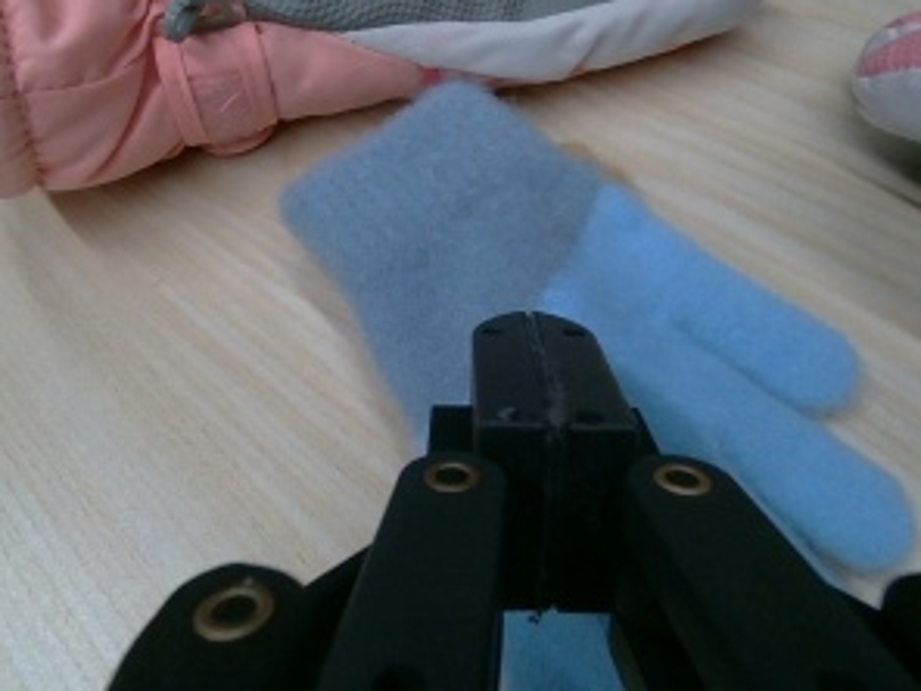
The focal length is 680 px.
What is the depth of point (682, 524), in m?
0.062
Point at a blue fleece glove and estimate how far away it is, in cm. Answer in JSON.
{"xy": [462, 228], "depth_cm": 13.9}
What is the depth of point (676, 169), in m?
0.158
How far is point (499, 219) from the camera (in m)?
0.140
